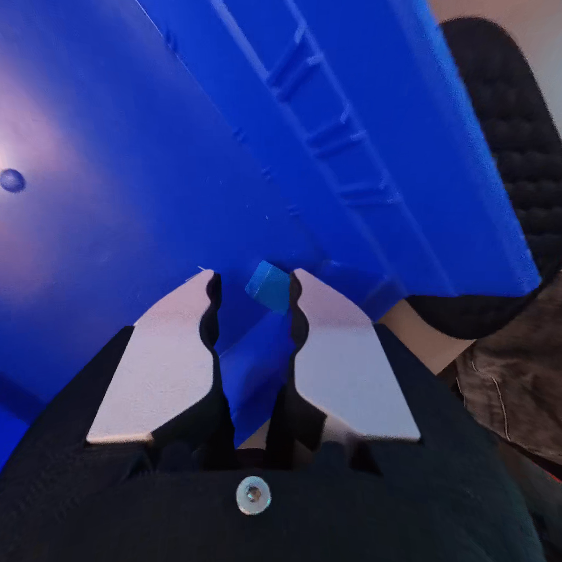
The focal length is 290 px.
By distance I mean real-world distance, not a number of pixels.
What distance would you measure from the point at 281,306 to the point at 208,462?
0.089 m

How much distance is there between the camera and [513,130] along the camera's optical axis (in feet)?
0.592

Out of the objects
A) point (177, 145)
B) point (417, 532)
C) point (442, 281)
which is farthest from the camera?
point (177, 145)

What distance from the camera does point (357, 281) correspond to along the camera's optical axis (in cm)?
14.9

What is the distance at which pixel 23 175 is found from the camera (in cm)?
12.2

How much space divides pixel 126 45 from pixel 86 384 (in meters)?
0.141

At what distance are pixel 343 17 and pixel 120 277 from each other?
13.4 centimetres

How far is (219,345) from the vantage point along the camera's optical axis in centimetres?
16.8

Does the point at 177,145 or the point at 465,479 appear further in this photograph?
the point at 177,145

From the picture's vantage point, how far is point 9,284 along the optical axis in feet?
0.418

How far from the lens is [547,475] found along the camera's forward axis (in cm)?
144.6

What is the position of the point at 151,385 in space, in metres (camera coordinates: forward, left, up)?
(0.069, 0.033, -0.027)

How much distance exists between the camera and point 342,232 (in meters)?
0.140

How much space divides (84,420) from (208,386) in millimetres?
28

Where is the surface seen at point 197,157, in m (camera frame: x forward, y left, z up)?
(0.144, 0.042, 0.060)

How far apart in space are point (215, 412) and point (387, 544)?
42mm

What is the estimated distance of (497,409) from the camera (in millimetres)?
342

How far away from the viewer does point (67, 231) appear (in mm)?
131

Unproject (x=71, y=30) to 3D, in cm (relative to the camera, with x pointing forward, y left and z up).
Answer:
(11.8, 8.7, 10.3)

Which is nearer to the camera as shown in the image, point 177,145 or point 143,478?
point 143,478

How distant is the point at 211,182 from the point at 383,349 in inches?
4.48

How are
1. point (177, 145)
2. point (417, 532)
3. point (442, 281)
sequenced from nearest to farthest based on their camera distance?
1. point (417, 532)
2. point (442, 281)
3. point (177, 145)
